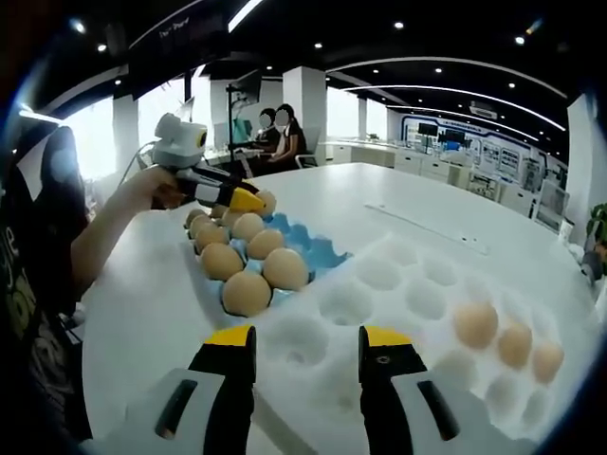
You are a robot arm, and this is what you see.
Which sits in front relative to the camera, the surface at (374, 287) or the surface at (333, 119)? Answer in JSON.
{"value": "surface at (374, 287)"}
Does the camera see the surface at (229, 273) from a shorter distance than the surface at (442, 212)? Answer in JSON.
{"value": true}
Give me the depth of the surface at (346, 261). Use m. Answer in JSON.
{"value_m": 0.196}
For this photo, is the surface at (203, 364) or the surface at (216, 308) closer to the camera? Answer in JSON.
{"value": "surface at (203, 364)"}
